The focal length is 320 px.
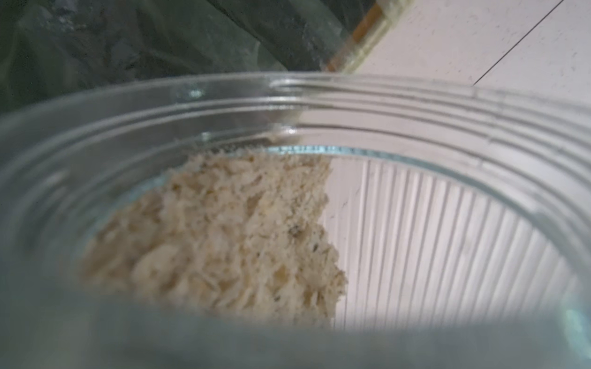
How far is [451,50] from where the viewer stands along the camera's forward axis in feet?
0.916

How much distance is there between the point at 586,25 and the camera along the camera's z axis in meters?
0.254

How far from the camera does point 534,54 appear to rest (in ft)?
0.880

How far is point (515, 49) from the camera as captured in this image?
0.269 metres

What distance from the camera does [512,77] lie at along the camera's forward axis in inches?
10.96

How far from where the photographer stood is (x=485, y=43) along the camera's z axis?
0.271 metres

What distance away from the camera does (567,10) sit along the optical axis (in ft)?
0.831
